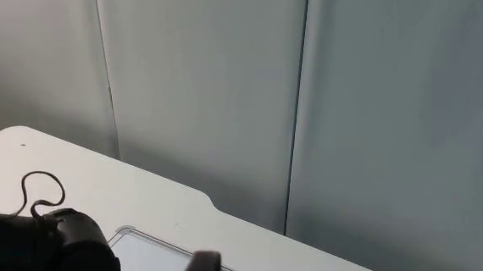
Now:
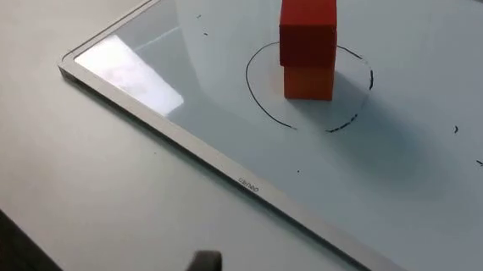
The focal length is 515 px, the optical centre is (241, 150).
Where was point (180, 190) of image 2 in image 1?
out of view
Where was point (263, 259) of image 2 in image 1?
out of view
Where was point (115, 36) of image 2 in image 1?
out of view
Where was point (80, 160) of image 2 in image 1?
out of view
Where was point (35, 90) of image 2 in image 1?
out of view
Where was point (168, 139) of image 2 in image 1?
out of view
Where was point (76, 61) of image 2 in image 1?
out of view
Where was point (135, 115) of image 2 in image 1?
out of view
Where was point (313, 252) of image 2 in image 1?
out of view
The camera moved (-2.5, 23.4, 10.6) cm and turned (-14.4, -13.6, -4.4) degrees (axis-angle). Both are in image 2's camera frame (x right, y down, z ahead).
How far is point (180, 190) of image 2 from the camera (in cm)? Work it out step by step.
In image 1: out of view, so can't triangulate
Depth ≈ 47.7 cm
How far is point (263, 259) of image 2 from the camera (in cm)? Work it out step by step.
In image 1: out of view, so can't triangulate
Depth ≈ 42.5 cm
